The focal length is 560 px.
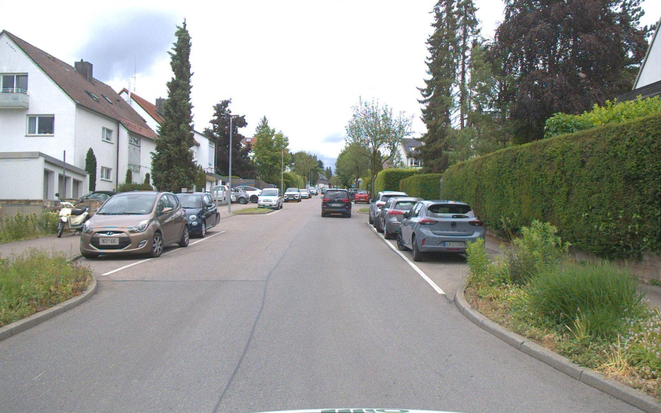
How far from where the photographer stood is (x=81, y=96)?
38279 millimetres

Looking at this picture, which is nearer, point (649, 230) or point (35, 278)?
point (35, 278)

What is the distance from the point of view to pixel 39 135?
121 ft

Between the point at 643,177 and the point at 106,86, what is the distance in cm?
4852

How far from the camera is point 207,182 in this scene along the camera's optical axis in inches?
1835

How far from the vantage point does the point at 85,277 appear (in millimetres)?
9132

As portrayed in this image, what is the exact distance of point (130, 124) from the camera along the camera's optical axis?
4383cm

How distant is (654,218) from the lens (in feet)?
30.6

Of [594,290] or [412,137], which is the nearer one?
[594,290]

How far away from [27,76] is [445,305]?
125ft

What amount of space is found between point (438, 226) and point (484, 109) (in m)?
31.1

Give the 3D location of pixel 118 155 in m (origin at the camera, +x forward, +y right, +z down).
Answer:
(42.42, -16.58, -3.49)

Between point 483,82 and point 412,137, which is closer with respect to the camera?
point 483,82

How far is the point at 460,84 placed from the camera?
36993 mm

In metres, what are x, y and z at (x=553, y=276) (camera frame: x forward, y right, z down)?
(6.50, 2.55, 0.81)

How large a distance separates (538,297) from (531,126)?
3382 cm

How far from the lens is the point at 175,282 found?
9759 millimetres

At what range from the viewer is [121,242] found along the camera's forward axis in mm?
13032

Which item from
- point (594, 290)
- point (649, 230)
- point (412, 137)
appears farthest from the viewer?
point (412, 137)

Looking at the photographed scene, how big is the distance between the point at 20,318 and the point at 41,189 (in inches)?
805

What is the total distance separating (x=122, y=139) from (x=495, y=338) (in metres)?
40.8

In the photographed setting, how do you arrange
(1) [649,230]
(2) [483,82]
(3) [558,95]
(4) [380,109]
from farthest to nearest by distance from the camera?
(4) [380,109] → (2) [483,82] → (3) [558,95] → (1) [649,230]

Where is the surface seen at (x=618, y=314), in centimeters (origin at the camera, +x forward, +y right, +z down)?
(603, 307, 115)
